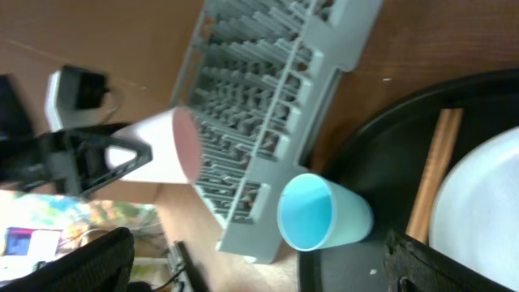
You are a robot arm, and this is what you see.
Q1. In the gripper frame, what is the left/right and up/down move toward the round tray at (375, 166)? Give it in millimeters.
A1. right by 138 / down by 80

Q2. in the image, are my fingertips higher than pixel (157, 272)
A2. yes

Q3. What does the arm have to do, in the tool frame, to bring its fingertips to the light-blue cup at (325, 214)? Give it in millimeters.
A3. right by 78 / down by 129 / forward by 174

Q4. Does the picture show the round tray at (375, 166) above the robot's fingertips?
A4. yes

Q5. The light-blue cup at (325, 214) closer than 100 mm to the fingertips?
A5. no

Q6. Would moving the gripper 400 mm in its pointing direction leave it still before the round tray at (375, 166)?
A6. no

